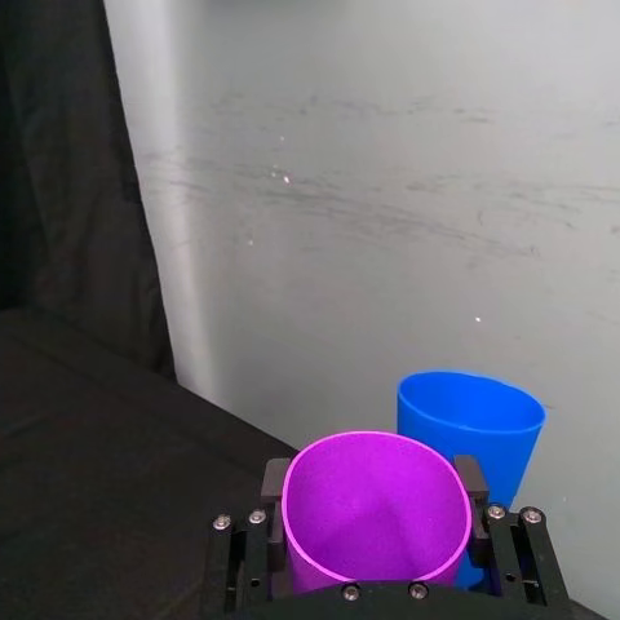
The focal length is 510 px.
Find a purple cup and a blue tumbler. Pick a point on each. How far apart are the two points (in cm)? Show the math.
Purple cup: pixel (376, 506), depth ≈ 17.0 cm
Blue tumbler: pixel (468, 406), depth ≈ 26.3 cm
Difference across the image ≈ 5.8 cm
Depth difference = 26.3 − 17.0 = 9.3 cm
Total distance = √(difference across the image² + depth difference²) = √(5.8² + 9.3²) = 11.0 cm
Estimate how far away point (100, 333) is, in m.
0.89
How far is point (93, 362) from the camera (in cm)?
61.2
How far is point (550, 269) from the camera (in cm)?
56.8
